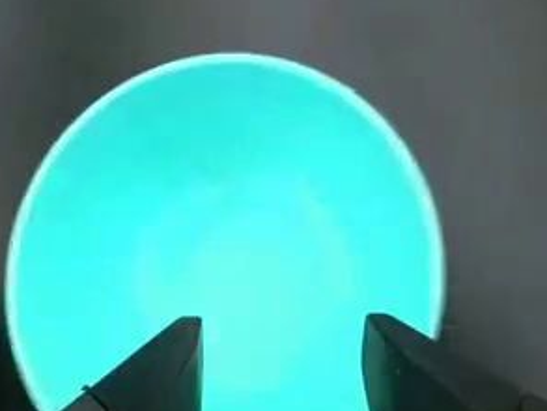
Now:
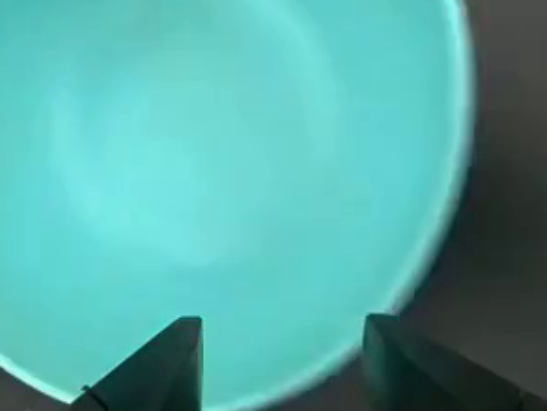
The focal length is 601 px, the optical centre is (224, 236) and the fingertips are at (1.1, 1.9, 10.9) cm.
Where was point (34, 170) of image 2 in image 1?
[120, 303]
